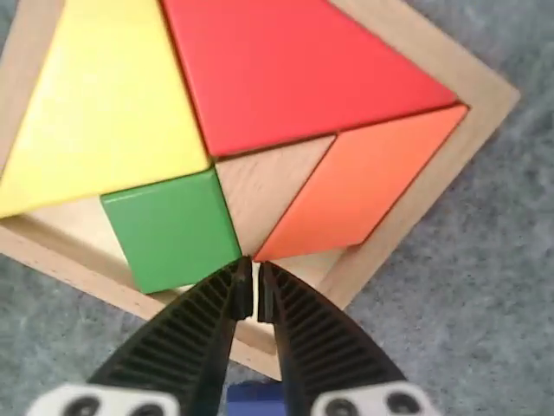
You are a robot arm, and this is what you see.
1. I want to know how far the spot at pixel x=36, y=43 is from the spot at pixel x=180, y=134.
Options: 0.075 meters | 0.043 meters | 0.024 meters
0.043 meters
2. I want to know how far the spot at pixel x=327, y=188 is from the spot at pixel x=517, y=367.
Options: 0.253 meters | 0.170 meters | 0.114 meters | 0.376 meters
0.114 meters
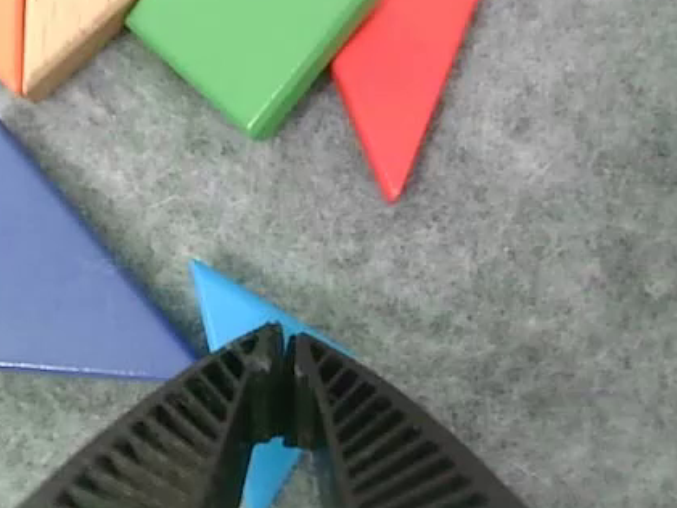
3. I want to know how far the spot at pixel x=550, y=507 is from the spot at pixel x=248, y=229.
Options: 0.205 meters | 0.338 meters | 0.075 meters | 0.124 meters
0.075 meters
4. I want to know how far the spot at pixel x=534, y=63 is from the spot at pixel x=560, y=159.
0.019 meters
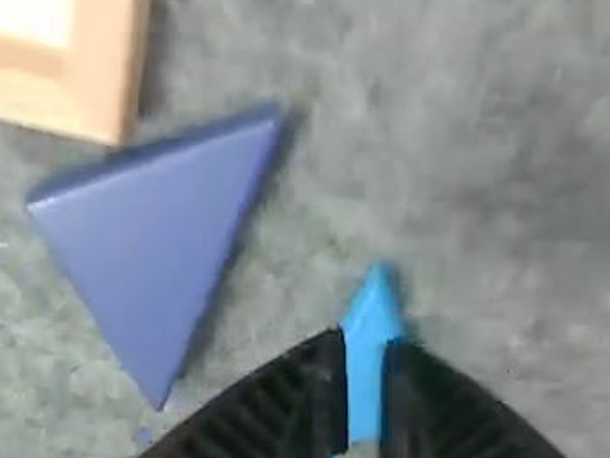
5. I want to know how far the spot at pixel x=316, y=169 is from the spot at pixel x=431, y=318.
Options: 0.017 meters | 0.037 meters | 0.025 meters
0.037 meters
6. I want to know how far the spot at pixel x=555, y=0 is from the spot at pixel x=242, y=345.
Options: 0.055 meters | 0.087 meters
0.087 meters
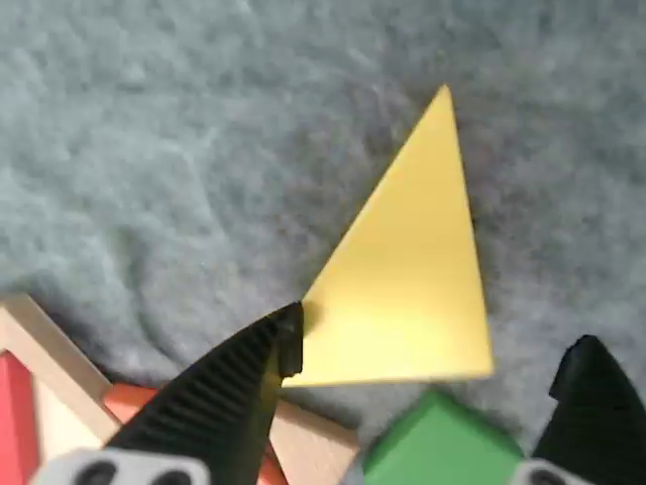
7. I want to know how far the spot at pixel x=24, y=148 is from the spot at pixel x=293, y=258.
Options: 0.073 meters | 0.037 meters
0.073 meters
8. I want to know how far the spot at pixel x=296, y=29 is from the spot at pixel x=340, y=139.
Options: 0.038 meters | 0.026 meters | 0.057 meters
0.026 meters
